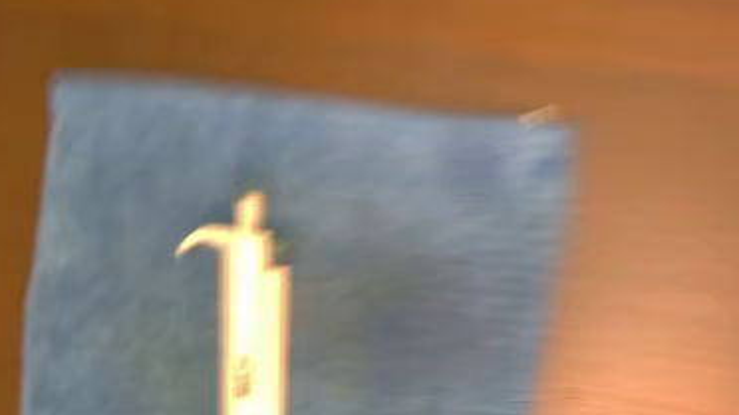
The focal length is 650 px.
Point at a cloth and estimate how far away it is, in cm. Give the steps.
Location: (416, 195)
Endpoints: (26, 334), (531, 392)
Size in the image = sqrt((531 - 26)^2 + (392 - 334)^2) = 508 px
True size ≈ 28.8 cm
Depth = focal length * true size / size in the image = 650 * 28.8 / 508 = 36.9 cm
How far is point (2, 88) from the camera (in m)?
0.36
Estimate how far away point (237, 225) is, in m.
0.36
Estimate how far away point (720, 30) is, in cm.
35.4
